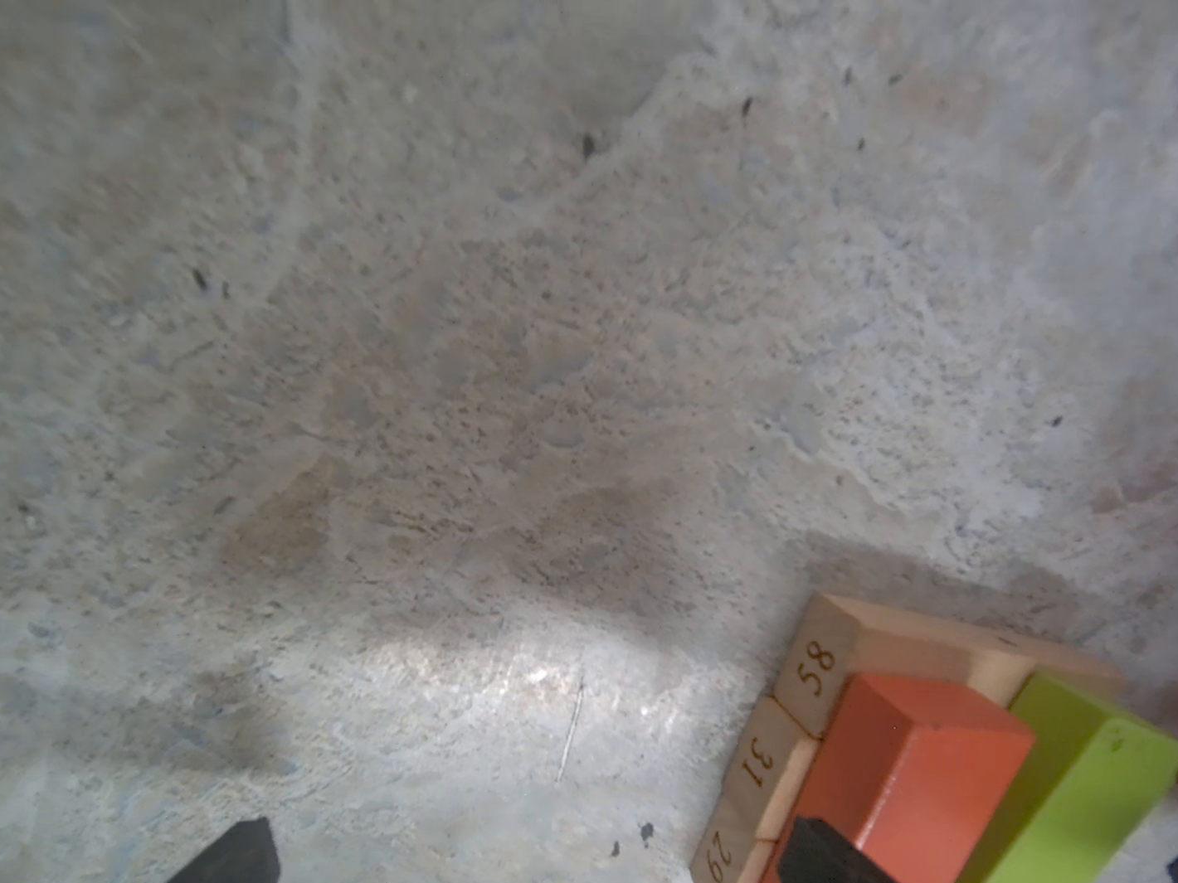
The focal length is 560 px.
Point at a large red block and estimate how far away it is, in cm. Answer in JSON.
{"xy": [925, 751], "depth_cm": 9.8}
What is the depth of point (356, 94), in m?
0.075
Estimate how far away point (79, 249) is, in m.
0.074
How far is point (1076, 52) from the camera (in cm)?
9.1
